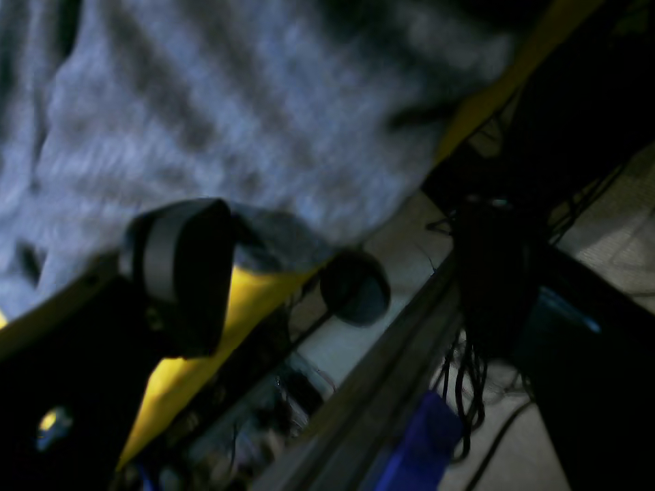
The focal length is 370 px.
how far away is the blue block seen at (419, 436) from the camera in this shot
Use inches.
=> Depth: 12.8 inches.
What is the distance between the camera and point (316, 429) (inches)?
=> Depth: 11.7 inches.
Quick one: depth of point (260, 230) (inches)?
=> The camera is 4.5 inches from point (260, 230).
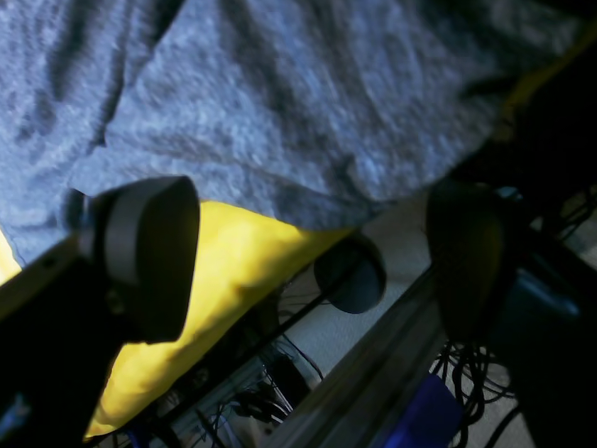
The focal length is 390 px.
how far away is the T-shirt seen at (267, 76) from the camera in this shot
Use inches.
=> Depth: 4.5 inches.
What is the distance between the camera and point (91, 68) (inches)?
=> Depth: 8.4 inches.
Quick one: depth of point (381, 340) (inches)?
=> The camera is 14.6 inches from point (381, 340).
